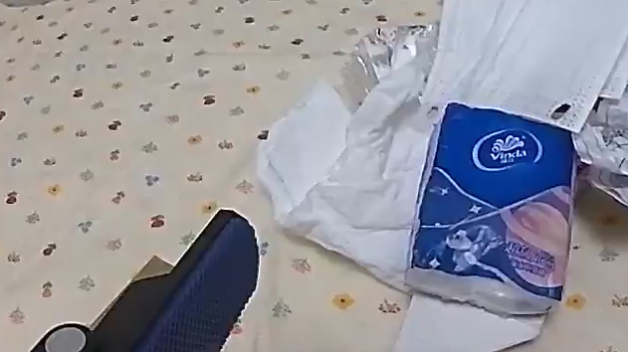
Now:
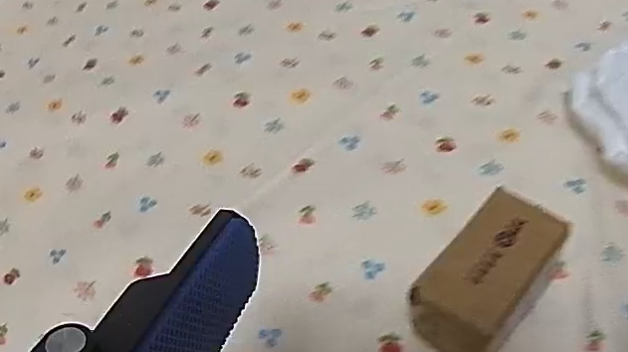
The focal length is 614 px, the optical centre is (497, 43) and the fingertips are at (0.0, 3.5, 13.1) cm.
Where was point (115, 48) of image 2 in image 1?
out of view
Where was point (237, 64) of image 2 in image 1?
[12, 167]
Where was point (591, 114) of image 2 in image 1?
[268, 181]
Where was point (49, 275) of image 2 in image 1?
out of view
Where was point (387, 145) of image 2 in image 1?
[112, 226]
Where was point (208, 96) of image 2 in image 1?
out of view
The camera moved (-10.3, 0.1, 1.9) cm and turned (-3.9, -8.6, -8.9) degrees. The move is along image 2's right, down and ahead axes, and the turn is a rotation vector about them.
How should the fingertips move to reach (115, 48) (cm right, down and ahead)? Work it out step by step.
In image 1: out of view, so can't triangulate
Depth by eye ≈ 25.9 cm
Right of the camera ≈ -18.7 cm
Down from the camera ≈ 0.2 cm
Offset = (right, down, depth) - fingertips = (-18.7, 0.2, 25.9) - (0.0, 3.5, 13.1) = (-18.7, -3.3, 12.8) cm
Would the fingertips close on that exact spot? no
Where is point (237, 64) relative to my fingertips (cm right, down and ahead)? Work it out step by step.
In image 1: (12, 167)
Lens distortion: too large to triangulate
Depth by eye ≈ 26.1 cm
Right of the camera ≈ -11.8 cm
Down from the camera ≈ 0.9 cm
Offset = (right, down, depth) - fingertips = (-11.8, 0.9, 26.1) - (0.0, 3.5, 13.1) = (-11.8, -2.6, 13.0) cm
Would the fingertips close on that exact spot? no
